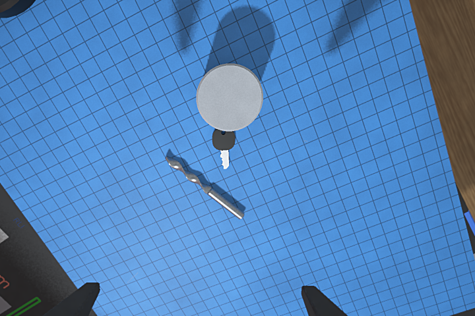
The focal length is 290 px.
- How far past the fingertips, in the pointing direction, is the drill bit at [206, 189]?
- 13.4 cm
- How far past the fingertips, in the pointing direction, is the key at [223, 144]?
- 13.5 cm
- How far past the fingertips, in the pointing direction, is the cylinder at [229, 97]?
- 8.6 cm
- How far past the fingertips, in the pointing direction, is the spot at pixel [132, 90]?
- 13.7 cm
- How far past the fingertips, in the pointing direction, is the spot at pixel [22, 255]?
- 14.3 cm
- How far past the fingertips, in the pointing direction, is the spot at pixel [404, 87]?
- 13.6 cm
